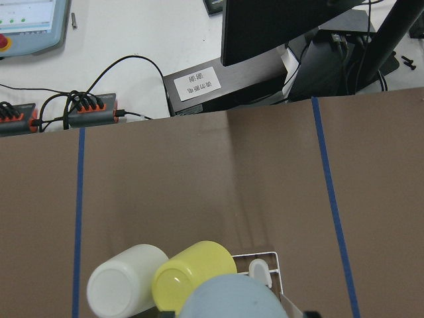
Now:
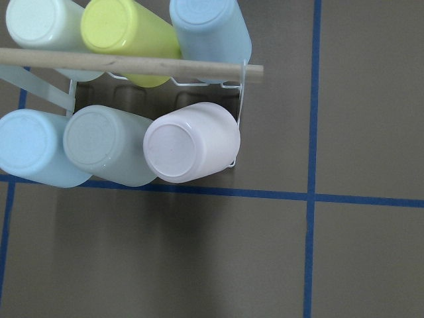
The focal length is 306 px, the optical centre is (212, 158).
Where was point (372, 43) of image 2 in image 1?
[384, 205]
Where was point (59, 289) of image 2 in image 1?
out of view
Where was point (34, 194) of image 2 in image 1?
out of view
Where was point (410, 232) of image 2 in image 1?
out of view
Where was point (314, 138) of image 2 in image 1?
[356, 306]
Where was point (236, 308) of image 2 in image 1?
out of view
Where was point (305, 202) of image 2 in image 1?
out of view
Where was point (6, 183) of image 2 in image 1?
out of view
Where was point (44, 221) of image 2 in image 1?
out of view
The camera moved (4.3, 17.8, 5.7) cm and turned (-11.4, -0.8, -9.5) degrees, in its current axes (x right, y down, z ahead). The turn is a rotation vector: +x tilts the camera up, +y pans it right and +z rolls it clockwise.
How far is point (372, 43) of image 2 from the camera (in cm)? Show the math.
In image 1: (384, 205)
Lens distortion: small
Without the rotation = (384, 205) rotated by (11.4, 0.8, 9.5) degrees = (381, 172)
Shift in y = 172 - 43 = 129 px
Pixels from centre = 172 - 158 = 14 px
Depth = (focal length × move down - pixels from centre × move ahead) / shift = (306 × 17.8 - 14 × 5.7) / 129 = (5446.8 - 79.8) / 129 = 5367 / 129 = 41.6 cm
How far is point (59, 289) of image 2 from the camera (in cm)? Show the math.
In image 1: out of view, so can't triangulate
Depth by eye ≈ 39.7 cm
